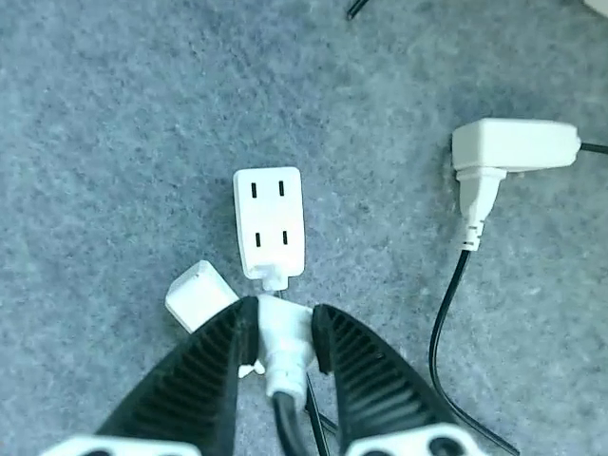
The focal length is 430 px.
### Tell me the distance from the camera to pixel column 512, row 67. Reply in plain English.
Pixel column 512, row 67 sits about 215 millimeters away.

### Report the depth value at pixel column 123, row 198. Reply in plain English.
It's about 198 millimeters away.

### Between pixel column 591, row 369 and pixel column 90, row 199, which is nearer the lens? Reply in plain English.
Pixel column 90, row 199 is in front.

### What's the distance to pixel column 275, row 104 from the camera position? Reply in plain English.
Depth: 203 millimeters.

### Checking: how far is pixel column 432, row 106 from my camera right now? Reply in plain English.
Estimated at 211 millimeters.

